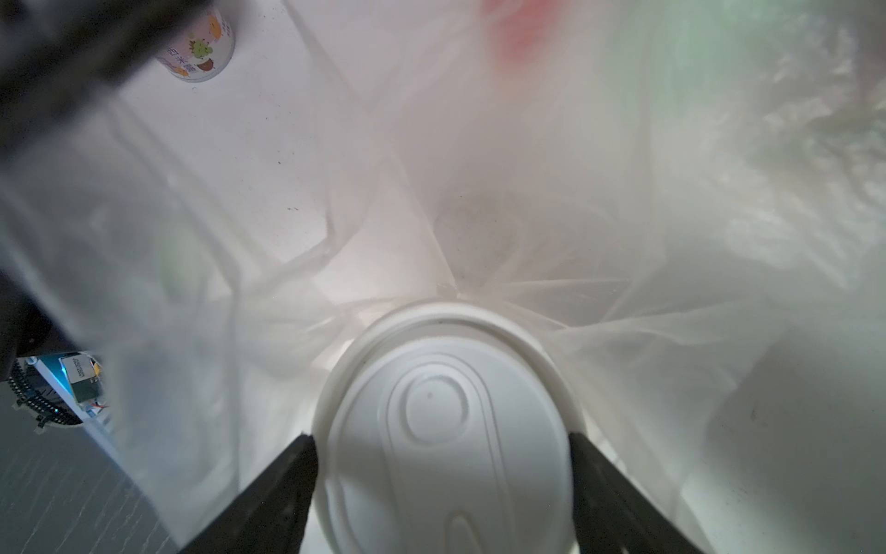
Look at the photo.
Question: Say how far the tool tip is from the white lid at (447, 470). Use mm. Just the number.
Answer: 8

